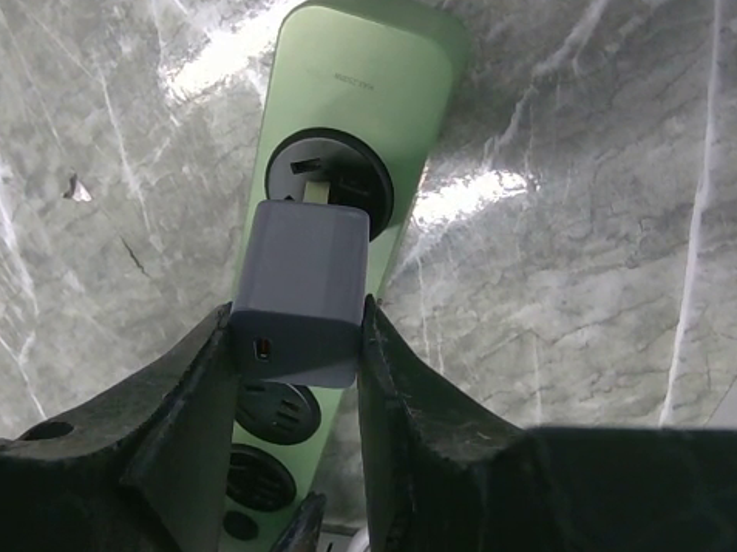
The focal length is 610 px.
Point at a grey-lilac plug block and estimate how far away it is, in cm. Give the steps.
Pixel: (305, 283)
Endpoints: (238, 288), (361, 299)
Size in pixels = sqrt((361 - 238)^2 + (299 - 288)^2) = 123 px
Physical size: about 2.6 cm
Depth = focal length * physical size / size in pixels = 610 * 2.6 / 123 = 12.9 cm
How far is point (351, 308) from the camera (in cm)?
12.8
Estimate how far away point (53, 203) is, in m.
0.24
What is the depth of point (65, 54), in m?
0.21
